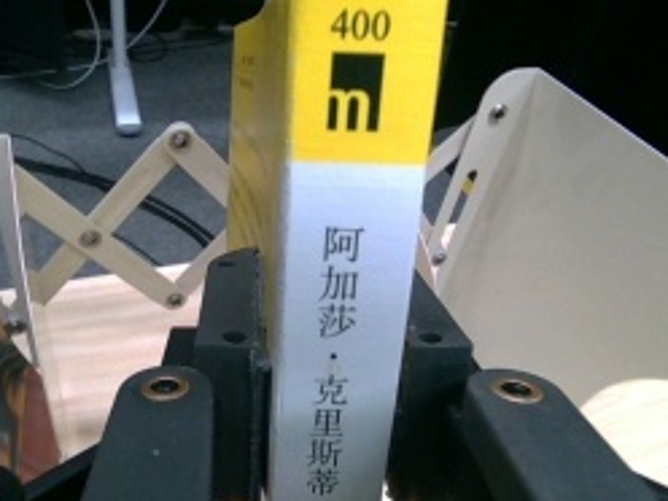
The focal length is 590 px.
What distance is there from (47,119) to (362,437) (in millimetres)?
1751

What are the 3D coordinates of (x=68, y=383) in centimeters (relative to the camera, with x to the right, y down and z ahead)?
(-14.3, 7.2, 29.8)

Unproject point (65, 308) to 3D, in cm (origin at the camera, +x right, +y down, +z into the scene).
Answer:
(-16.2, 3.5, 33.5)

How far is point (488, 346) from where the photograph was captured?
1.096ft

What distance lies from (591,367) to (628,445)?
10.7 centimetres

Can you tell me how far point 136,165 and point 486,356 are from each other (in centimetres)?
21.6

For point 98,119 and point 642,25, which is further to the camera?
point 98,119

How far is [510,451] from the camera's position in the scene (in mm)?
65

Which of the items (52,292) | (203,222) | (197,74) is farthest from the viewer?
(197,74)

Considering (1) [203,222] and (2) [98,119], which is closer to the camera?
(1) [203,222]

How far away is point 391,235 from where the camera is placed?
0.225 ft

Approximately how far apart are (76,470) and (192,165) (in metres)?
0.184

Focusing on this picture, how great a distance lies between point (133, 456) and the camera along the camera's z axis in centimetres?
5.9

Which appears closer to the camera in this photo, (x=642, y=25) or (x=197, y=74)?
(x=642, y=25)

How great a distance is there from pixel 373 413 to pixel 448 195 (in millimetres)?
252

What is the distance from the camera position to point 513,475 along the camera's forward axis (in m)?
0.063

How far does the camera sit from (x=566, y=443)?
0.222ft

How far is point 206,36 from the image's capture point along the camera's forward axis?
2.150 meters

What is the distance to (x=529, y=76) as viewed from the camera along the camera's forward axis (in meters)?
0.279

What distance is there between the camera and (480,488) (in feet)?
0.243

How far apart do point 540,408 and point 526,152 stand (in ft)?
0.774

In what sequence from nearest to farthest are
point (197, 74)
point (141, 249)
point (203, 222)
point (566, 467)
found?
point (566, 467), point (141, 249), point (203, 222), point (197, 74)

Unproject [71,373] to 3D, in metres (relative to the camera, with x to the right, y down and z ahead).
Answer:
(-0.144, 0.067, 0.303)
